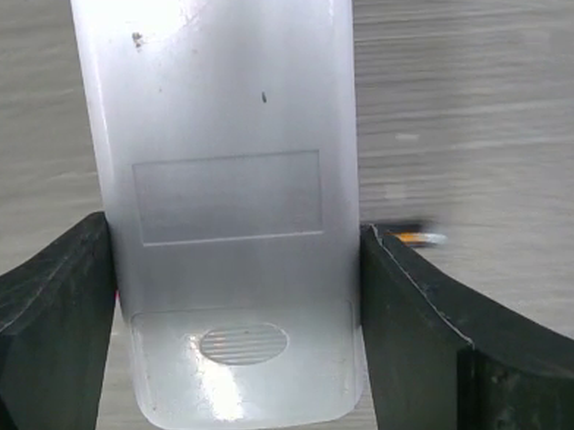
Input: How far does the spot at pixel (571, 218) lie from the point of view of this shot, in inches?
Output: It's about 10.1 in away.
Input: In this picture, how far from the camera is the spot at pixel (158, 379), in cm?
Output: I'd estimate 14.5 cm.
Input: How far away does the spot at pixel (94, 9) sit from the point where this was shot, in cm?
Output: That's 11.3 cm.
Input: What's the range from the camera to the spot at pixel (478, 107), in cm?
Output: The depth is 25.2 cm.
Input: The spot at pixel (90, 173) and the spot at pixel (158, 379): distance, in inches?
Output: Roughly 5.4 in in a straight line.
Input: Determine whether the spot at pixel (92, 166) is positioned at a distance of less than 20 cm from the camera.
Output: No.
